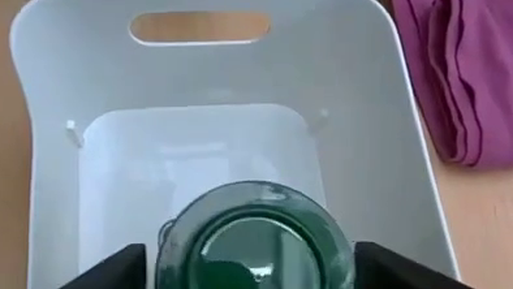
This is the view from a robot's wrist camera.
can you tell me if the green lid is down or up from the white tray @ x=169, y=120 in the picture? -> down
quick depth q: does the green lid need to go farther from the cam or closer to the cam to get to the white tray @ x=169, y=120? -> farther
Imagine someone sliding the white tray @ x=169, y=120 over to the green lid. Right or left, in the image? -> right
